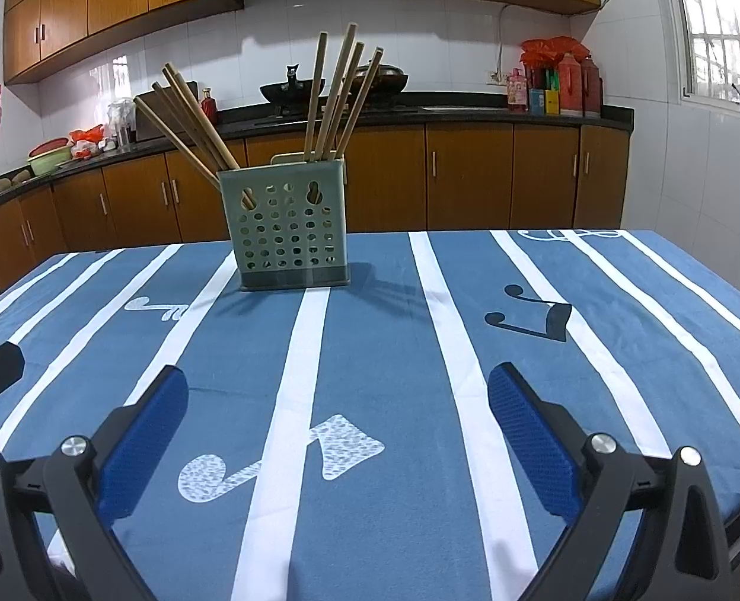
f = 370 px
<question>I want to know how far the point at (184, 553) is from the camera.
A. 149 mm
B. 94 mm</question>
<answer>A.</answer>
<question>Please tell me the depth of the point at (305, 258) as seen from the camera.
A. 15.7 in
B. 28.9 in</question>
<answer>A.</answer>
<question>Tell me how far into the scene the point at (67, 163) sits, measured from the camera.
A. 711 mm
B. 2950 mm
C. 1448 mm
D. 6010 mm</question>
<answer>C.</answer>
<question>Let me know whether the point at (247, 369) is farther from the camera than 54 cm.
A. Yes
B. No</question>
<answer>B.</answer>
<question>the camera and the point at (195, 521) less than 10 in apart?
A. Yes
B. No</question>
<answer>A.</answer>
